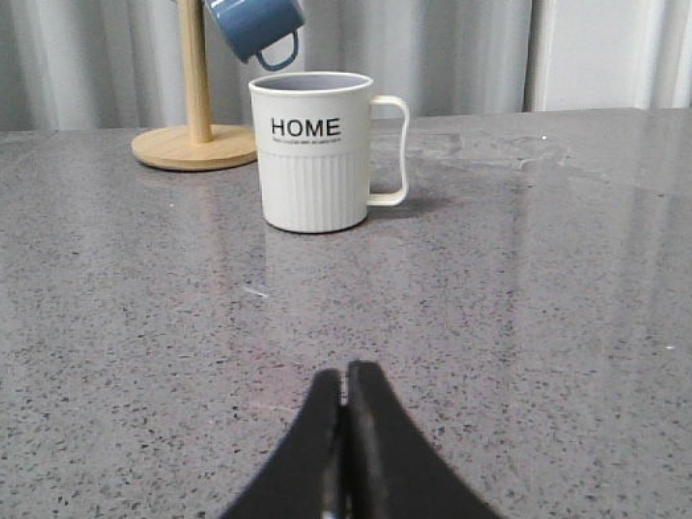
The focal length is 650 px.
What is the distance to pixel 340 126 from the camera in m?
0.390

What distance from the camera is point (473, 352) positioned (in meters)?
0.290

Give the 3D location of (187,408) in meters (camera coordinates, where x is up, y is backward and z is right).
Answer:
(-0.058, -0.258, -0.062)

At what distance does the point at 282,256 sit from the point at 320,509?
0.325 m

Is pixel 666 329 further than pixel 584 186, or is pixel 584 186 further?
pixel 584 186

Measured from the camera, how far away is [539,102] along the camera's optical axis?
29.96 inches

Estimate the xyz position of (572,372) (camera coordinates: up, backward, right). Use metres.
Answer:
(-0.047, -0.273, 0.095)

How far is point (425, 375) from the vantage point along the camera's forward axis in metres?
0.274

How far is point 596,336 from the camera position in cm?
29.8

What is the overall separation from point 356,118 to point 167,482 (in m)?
0.247

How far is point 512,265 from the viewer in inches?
14.69

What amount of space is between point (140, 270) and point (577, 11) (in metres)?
0.571

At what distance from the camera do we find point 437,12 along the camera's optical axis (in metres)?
0.713

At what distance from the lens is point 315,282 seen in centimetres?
36.0

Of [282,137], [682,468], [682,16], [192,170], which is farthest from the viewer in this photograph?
[682,16]

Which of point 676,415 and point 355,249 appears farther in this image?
point 355,249

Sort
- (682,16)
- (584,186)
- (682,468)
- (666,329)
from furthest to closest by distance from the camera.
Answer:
(682,16)
(584,186)
(666,329)
(682,468)

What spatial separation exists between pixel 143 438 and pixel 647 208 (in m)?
0.367

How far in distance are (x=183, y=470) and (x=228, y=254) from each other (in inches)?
7.45

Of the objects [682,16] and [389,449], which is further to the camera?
[682,16]

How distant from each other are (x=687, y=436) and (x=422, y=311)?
128 mm

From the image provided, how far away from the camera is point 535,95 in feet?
2.514

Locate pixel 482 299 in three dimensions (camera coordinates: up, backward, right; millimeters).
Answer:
(-21, -334, 70)
